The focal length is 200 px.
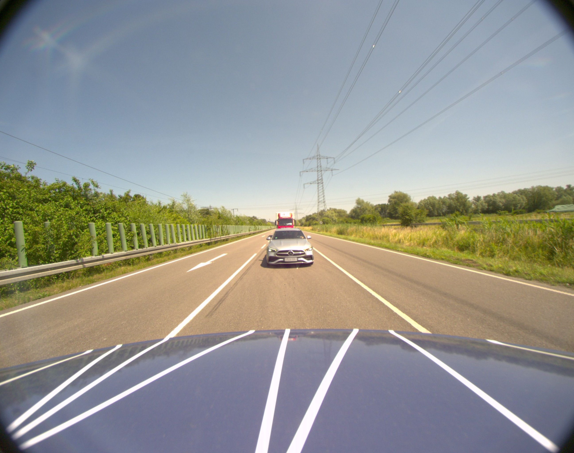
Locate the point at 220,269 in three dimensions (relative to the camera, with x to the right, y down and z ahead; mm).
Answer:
(-2770, 1653, 8215)

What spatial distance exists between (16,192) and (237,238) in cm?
2051

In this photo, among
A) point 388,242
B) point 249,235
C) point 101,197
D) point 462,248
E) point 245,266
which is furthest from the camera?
point 249,235

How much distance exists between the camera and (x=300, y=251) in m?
7.47

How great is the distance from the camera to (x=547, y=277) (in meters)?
5.04

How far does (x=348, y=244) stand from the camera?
16.5 m

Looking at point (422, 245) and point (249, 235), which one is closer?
point (422, 245)

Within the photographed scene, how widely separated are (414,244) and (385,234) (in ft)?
13.8

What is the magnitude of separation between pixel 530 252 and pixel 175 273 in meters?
12.9

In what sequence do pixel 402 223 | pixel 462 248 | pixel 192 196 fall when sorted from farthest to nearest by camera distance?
1. pixel 402 223
2. pixel 192 196
3. pixel 462 248

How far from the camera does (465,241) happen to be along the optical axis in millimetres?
10139

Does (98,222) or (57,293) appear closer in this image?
(57,293)

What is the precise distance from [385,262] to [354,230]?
55.2 feet

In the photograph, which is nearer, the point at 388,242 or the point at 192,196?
the point at 388,242

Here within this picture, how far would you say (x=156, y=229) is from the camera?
36.7ft

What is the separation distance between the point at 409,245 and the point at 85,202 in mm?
18972

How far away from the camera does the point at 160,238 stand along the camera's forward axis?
11.3 metres

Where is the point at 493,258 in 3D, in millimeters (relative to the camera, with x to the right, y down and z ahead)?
(8033, 1182, 7895)

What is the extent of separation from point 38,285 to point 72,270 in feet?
2.48

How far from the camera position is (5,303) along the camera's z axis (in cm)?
494

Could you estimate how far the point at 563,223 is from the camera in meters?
6.47

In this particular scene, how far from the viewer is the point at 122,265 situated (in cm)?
864

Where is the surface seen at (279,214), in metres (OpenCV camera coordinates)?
(-1.23, -2.04, 28.44)
